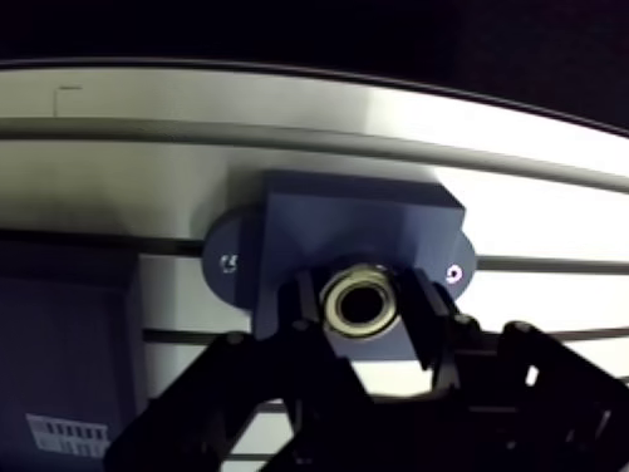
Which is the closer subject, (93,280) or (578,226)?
(93,280)

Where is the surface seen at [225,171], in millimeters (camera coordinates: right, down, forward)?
(-34, -25, 181)

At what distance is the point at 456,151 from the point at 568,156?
0.188 ft

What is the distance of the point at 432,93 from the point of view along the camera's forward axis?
178mm

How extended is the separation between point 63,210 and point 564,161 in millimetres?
220

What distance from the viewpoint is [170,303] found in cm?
20.7

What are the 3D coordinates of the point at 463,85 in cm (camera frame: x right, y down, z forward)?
(6.0, -5.9, 17.9)

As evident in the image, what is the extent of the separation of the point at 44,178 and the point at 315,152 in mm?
109

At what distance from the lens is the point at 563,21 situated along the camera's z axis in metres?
0.169

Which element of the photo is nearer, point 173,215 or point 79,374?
point 173,215

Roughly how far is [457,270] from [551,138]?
0.241 feet

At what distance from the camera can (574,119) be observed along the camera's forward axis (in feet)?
0.633

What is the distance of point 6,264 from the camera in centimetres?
16.1

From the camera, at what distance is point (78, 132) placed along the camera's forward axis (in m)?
0.167

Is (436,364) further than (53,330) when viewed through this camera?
No

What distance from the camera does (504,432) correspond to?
3.28 inches

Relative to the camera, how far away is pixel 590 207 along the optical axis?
216mm
